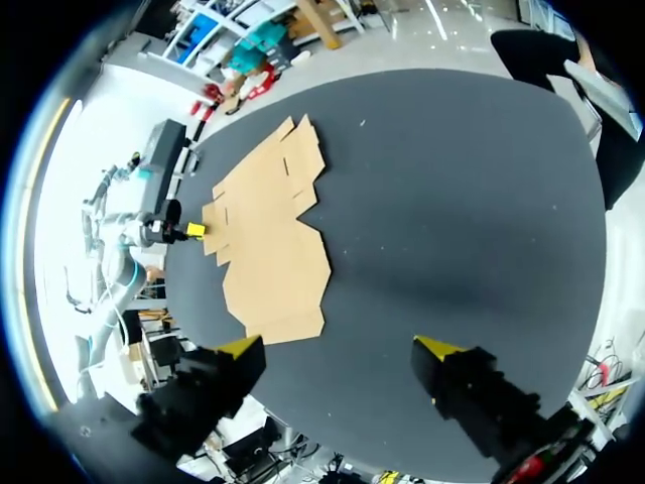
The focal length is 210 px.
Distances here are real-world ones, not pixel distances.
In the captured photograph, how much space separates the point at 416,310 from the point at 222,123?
3194 mm

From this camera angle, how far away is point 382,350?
0.248 m

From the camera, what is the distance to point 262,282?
355 millimetres

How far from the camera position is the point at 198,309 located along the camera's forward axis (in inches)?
19.24

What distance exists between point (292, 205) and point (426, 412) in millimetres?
372

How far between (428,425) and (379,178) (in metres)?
0.349

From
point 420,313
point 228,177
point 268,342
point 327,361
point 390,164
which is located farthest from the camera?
point 228,177

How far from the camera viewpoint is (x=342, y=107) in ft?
0.996

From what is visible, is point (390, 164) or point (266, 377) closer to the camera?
point (390, 164)

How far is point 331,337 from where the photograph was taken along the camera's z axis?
0.934 ft

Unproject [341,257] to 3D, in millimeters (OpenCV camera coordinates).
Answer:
(5, -2, 286)

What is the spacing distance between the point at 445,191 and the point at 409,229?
0.068 m

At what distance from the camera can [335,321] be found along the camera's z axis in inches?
11.15

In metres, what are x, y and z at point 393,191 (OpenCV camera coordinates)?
(0.072, -0.087, 0.255)

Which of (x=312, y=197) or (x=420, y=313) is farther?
(x=312, y=197)

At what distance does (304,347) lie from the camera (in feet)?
1.002

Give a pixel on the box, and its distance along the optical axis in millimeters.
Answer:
(273, 243), 346 millimeters

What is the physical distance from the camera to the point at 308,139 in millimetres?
322
